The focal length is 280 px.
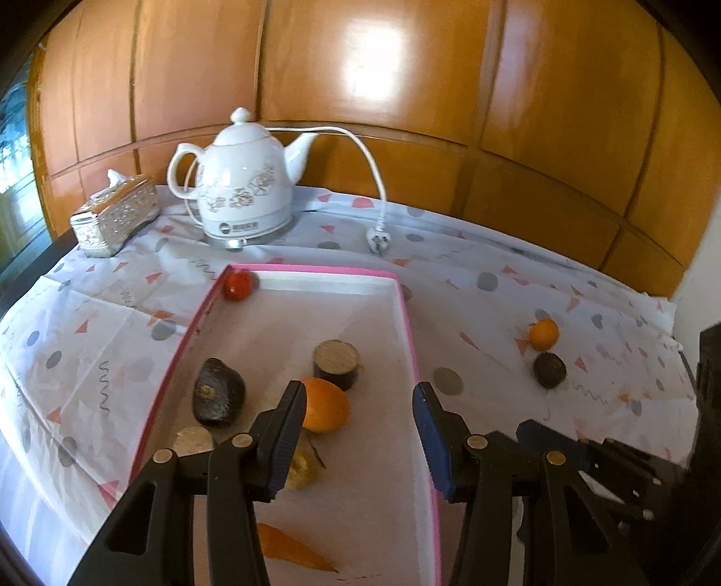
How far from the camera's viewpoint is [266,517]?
0.132 m

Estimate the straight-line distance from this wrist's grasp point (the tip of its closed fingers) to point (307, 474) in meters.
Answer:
0.067

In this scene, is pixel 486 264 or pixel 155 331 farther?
pixel 486 264

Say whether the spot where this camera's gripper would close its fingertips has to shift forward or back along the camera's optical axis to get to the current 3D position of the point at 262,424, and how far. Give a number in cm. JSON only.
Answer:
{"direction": "back", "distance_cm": 4.4}

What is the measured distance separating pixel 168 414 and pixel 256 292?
0.527 feet

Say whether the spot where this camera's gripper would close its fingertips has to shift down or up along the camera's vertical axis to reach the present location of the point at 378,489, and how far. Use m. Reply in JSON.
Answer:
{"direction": "down", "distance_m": 0.081}

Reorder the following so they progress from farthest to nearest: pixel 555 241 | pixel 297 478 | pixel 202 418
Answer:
1. pixel 555 241
2. pixel 202 418
3. pixel 297 478

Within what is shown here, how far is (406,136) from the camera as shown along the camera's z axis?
0.387 metres

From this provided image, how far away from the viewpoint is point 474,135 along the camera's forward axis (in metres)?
0.357

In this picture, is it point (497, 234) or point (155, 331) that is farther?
point (497, 234)

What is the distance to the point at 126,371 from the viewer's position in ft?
0.630

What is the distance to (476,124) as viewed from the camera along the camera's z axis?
1.122 ft

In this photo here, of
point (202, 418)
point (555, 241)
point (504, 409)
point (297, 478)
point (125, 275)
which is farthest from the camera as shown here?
point (555, 241)

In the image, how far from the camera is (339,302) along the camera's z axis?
285mm

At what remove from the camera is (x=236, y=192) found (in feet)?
1.005

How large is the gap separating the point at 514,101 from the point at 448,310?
0.372m

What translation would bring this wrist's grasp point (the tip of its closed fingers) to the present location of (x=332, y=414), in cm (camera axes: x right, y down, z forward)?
(-1.6, 2.9, 3.7)

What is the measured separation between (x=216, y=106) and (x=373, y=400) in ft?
1.872

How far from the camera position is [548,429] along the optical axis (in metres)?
0.128

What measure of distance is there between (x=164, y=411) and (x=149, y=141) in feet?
2.114

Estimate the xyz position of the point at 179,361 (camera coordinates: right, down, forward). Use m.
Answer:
(-0.142, 0.038, 0.185)

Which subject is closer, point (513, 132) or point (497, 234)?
point (513, 132)

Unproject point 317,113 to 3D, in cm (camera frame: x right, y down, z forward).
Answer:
(-6.8, -33.6, 37.5)

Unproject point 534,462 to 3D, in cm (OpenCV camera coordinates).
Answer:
(5.5, 4.7, 6.5)

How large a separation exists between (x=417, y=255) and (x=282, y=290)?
0.196 metres

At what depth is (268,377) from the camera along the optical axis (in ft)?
0.695

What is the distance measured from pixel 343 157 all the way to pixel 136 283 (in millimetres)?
381
